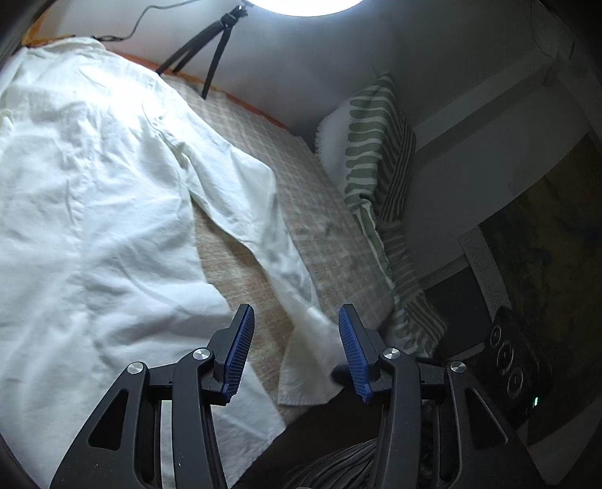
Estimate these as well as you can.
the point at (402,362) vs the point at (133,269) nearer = point at (402,362)
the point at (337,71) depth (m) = 0.541
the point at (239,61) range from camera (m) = 0.408
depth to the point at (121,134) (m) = 0.168
